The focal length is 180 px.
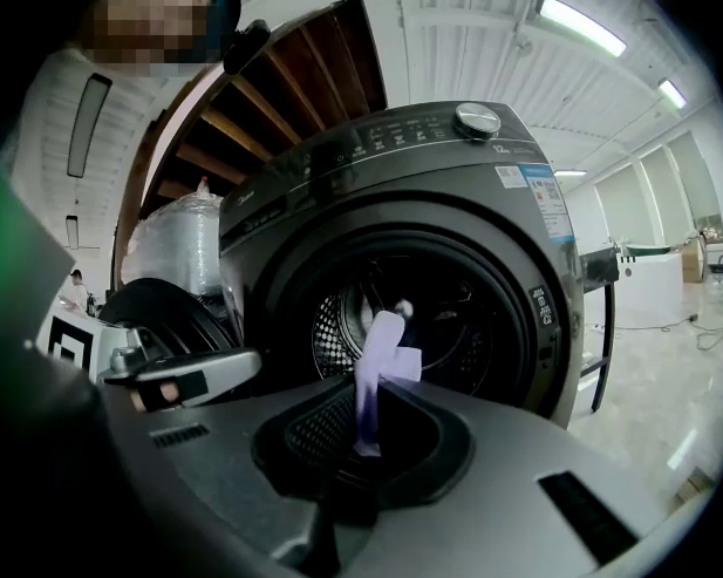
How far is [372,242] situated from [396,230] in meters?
0.034

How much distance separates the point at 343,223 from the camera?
0.220 m

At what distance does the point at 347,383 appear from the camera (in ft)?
0.310

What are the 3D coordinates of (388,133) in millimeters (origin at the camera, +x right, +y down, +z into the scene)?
(35, -210, 192)

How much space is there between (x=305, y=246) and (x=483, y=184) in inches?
9.45

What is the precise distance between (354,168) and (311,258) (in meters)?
0.133

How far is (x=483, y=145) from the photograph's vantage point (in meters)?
0.165

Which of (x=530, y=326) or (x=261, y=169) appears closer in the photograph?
(x=530, y=326)

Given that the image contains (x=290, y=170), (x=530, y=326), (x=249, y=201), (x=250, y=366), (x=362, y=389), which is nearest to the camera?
(x=362, y=389)

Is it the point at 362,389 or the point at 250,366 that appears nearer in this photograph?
the point at 362,389

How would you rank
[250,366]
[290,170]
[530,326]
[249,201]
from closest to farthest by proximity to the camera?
[250,366] → [530,326] → [290,170] → [249,201]

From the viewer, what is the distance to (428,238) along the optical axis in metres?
0.198

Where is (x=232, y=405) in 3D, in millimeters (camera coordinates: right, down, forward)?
(-50, 44, 52)

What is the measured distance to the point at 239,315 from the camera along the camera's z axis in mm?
276

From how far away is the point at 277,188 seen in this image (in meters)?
0.240

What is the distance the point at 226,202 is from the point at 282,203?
0.587 feet

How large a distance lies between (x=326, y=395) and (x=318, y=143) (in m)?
0.308

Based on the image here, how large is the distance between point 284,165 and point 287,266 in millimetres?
164

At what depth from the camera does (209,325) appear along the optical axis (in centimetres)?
23.0

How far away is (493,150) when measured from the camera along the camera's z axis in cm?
16.1

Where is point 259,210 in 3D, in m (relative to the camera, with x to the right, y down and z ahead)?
(-0.165, -0.127, 0.252)

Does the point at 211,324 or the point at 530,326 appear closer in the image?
the point at 530,326

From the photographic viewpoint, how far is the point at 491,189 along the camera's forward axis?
0.163 m
